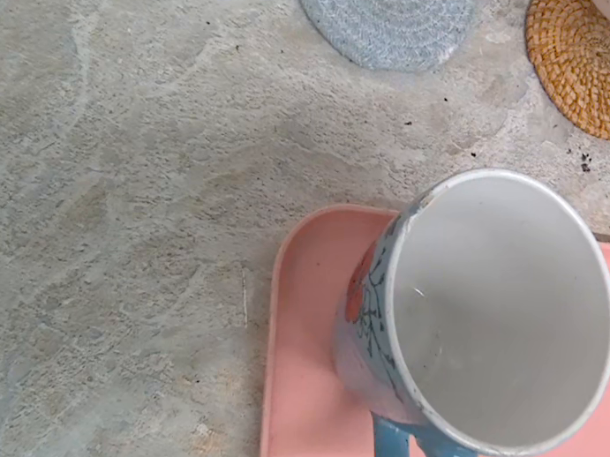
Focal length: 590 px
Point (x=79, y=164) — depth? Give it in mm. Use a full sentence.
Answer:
Relative to the camera, point (x=79, y=164) sits at a depth of 262 millimeters.
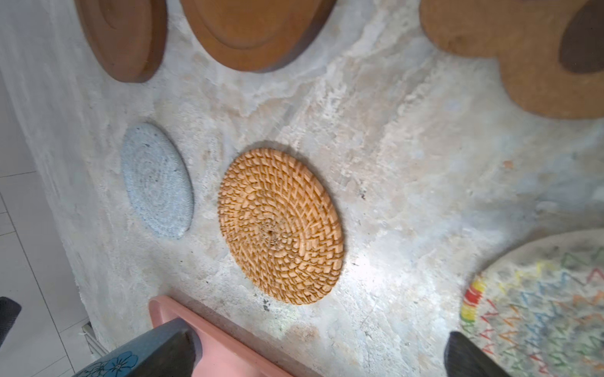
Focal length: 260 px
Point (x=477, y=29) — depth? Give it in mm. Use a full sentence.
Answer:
Relative to the camera, point (x=477, y=29) sits at a depth of 92 millimeters.
